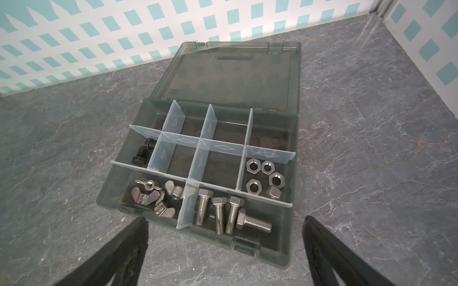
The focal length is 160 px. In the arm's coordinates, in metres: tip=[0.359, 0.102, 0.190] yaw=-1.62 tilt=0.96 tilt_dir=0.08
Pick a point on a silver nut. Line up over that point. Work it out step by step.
Silver nut: pixel (275, 177)
Going straight down, the gripper lands at: (243, 226)
Offset right in the picture ≈ 0.056 m
Offset up in the picture ≈ 0.067 m
Picture right, in the arm's axes = (cos(yaw), sin(yaw)) = (cos(-1.62), sin(-1.62)) = (-0.049, -0.999)
Picture up, in the arm's axes = (-sin(yaw), cos(yaw)) = (0.999, -0.049)
Move = offset right * picture right + offset up * picture up = 0.056 * (-0.049, -0.999) + 0.067 * (0.999, -0.049) = (0.064, -0.059) m
Goal = tip + move = (0.359, 0.102) + (0.064, -0.059) = (0.423, 0.043) m
Distance to move = sqrt(0.064^2 + (-0.059)^2) = 0.087 m
Lined up to begin with (within 0.02 m)? 0.087 >= 0.02, so no
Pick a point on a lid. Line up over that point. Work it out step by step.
Lid: pixel (245, 74)
Going straight down, the gripper lands at: (243, 226)
Offset right in the picture ≈ 0.023 m
Offset up in the picture ≈ 0.287 m
Picture right, in the arm's axes = (cos(yaw), sin(yaw)) = (cos(-1.62), sin(-1.62)) = (-0.049, -0.999)
Picture up, in the arm's axes = (-sin(yaw), cos(yaw)) = (0.999, -0.049)
Move = offset right * picture right + offset up * picture up = 0.023 * (-0.049, -0.999) + 0.287 * (0.999, -0.049) = (0.286, -0.037) m
Goal = tip + move = (0.359, 0.102) + (0.286, -0.037) = (0.645, 0.065) m
Distance to move = sqrt(0.286^2 + (-0.037)^2) = 0.288 m
Lined up to begin with (within 0.02 m)? 0.288 >= 0.02, so no
